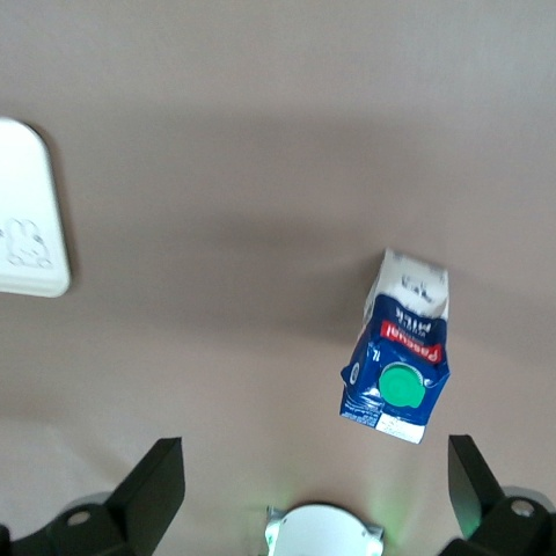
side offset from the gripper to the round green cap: right 2.1 inches
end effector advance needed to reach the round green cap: 6.9 inches
